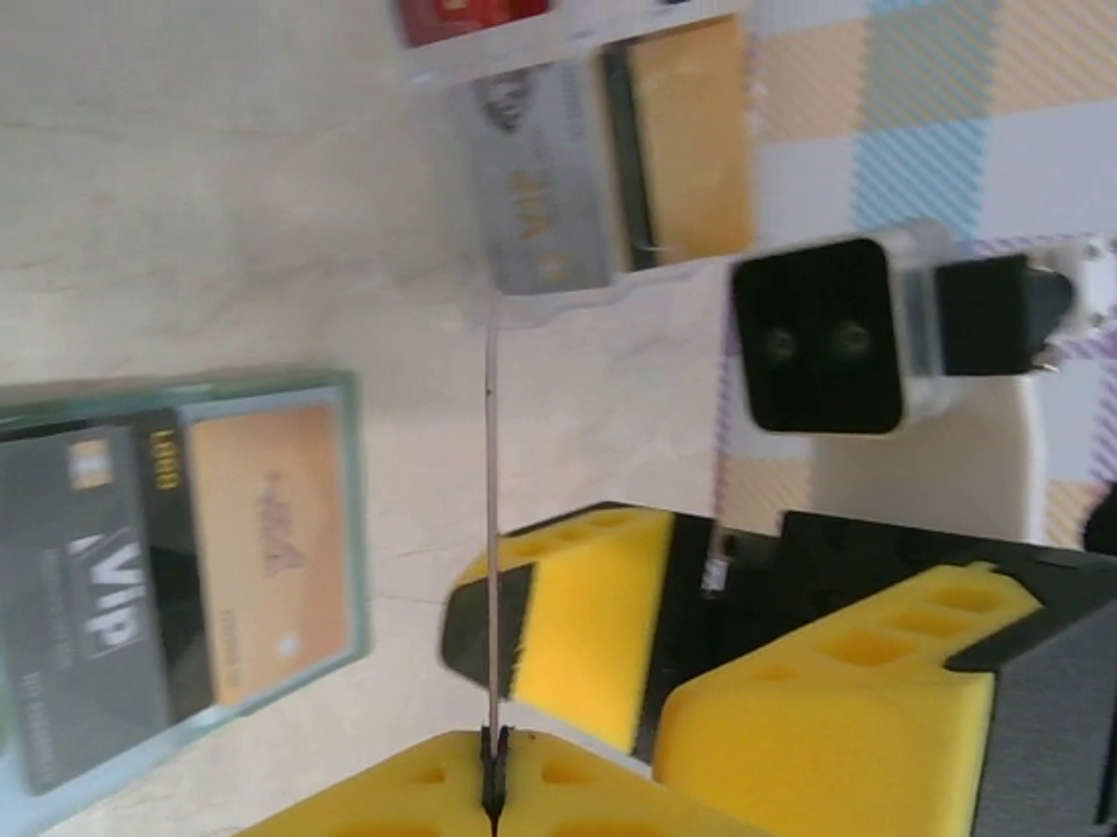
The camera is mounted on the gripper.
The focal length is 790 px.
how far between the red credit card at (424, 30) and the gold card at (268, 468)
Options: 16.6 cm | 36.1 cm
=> 16.6 cm
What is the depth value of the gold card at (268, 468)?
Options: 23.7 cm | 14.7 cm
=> 23.7 cm
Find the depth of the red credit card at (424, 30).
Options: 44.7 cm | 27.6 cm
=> 27.6 cm
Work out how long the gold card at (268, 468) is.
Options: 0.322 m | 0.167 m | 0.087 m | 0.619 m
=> 0.087 m
